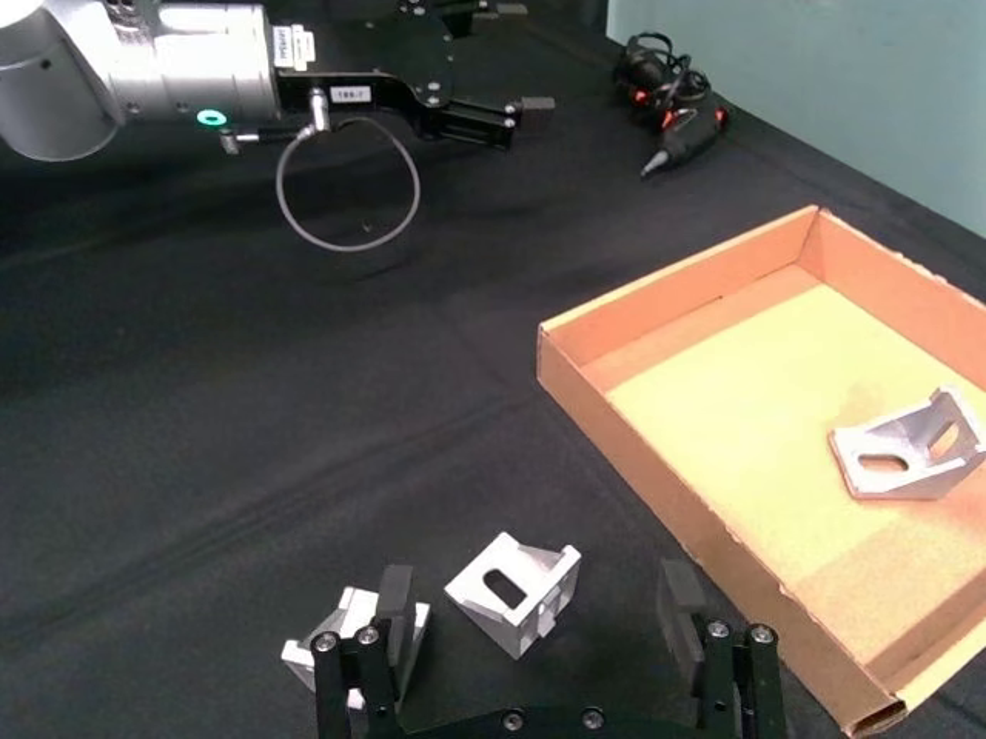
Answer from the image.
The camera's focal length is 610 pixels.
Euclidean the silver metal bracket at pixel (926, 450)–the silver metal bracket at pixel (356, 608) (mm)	263
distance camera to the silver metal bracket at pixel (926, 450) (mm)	277
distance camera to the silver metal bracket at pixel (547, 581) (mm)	209
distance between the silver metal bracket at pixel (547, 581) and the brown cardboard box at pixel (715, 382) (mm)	163
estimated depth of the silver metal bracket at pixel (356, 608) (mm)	234
